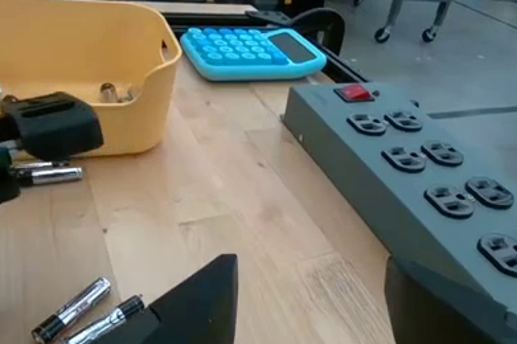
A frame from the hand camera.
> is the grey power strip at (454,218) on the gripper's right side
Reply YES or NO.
YES.
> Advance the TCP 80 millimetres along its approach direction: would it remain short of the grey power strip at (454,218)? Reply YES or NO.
YES.
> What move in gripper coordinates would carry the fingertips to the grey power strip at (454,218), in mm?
In the end effector's own frame, reaching the grey power strip at (454,218) takes a move of 102 millimetres right, 53 millimetres down and 150 millimetres forward.
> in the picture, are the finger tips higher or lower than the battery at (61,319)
The finger tips are higher in the picture.
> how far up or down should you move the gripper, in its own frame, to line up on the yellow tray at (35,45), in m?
The gripper's vertical error to the yellow tray at (35,45), expressed in its own frame, is 0.047 metres up.
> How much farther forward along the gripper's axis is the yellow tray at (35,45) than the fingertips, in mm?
To be level with the yellow tray at (35,45), the gripper must still advance 292 millimetres.
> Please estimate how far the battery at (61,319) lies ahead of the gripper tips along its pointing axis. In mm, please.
The axial distance from the jaws to the battery at (61,319) is 79 millimetres.
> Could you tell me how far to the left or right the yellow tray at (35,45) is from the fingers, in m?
Seen from the wrist camera, the yellow tray at (35,45) is offset from the fingertips by 0.217 metres left.
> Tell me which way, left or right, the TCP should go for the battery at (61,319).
From the hand's current position, the battery at (61,319) is to the left.
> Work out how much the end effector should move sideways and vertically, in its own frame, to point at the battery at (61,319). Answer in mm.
To center the battery at (61,319) on the tool axis, the gripper moves 115 millimetres left and 76 millimetres down.
